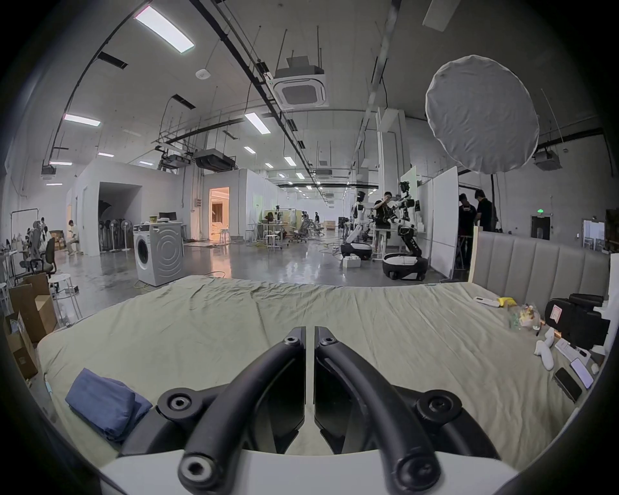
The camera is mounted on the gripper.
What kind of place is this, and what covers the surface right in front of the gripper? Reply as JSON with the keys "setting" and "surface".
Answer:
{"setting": "large indoor workshop or lab", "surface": "pale green cloth"}
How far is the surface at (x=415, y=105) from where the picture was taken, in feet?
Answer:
13.8 ft
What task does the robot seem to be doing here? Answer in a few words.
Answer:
Probably folding or tidying laundry
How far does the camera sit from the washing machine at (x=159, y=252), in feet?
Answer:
6.2 ft
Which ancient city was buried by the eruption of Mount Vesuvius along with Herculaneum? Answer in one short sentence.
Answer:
Pompeii was buried along with Herculaneum in AD 79.
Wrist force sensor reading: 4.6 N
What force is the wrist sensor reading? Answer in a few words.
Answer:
4.6 N
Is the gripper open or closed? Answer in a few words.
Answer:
Closed, or very nearly so
